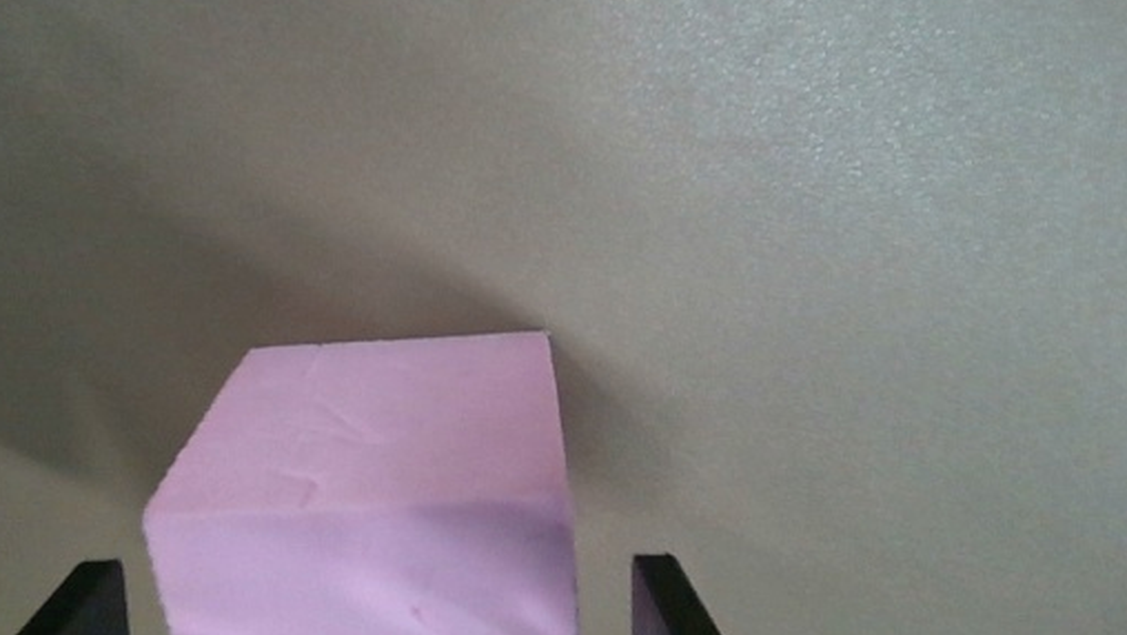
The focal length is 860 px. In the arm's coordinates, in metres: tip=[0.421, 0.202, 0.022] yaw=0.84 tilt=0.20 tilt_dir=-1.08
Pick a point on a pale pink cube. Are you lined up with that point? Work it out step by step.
Pale pink cube: pixel (371, 576)
Where the gripper would land: (381, 569)
Error right in the picture: about 0.003 m
Error up in the picture: about 0.023 m
Picture right, in the arm's axes = (cos(yaw), sin(yaw)) = (cos(0.84), sin(0.84)) = (0.667, 0.745)
Picture up, in the arm's axes = (-sin(yaw), cos(yaw)) = (-0.745, 0.667)
Move = error right * picture right + error up * picture up = 0.003 * (0.667, 0.745) + 0.023 * (-0.745, 0.667) = (-0.015, 0.018) m
Goal = tip + move = (0.421, 0.202) + (-0.015, 0.018) = (0.406, 0.220) m
Distance to move = sqrt((-0.015)^2 + 0.018^2) = 0.023 m
Lined up (within 0.02 m)? 0.023 >= 0.02, so no
